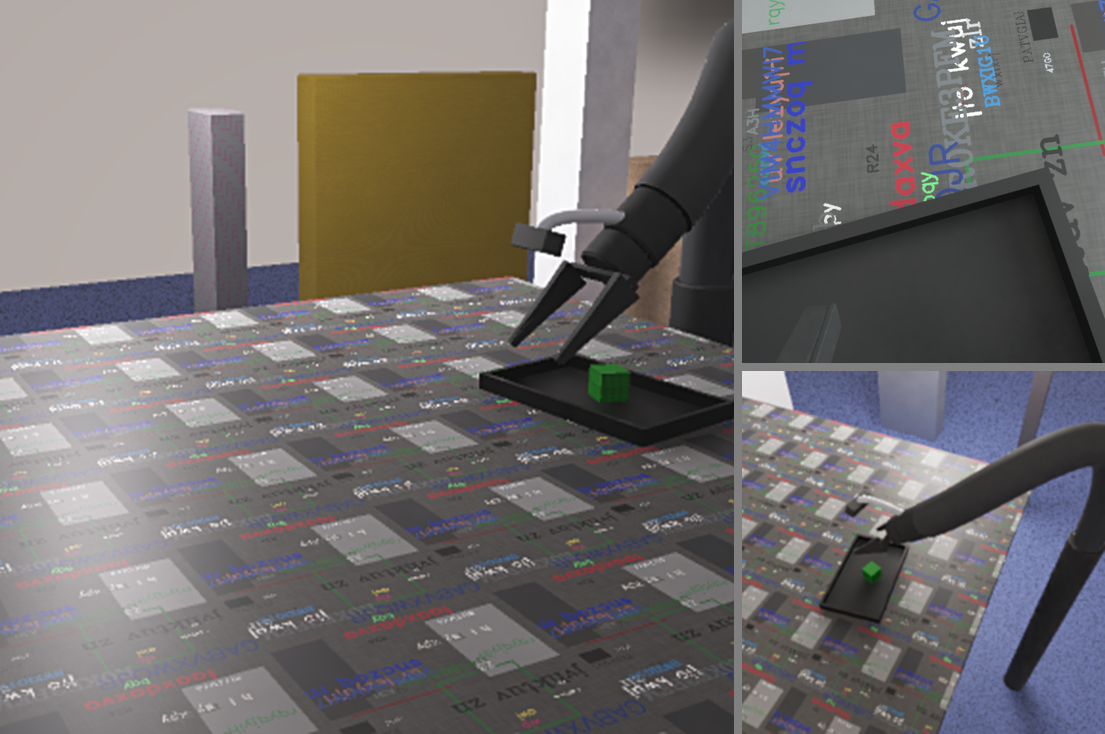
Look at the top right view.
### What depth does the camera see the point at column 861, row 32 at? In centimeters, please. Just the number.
17.3

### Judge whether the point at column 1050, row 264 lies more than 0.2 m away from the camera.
nope

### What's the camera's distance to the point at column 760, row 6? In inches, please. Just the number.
7.3

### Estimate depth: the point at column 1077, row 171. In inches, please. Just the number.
5.5

